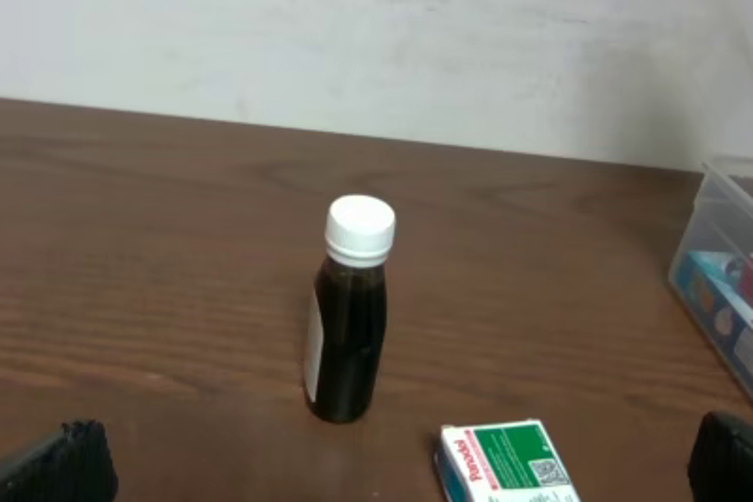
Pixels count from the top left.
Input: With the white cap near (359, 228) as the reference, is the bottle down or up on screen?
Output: down
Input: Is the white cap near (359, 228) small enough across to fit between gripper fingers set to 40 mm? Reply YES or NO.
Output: YES
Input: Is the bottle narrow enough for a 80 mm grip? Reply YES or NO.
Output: YES
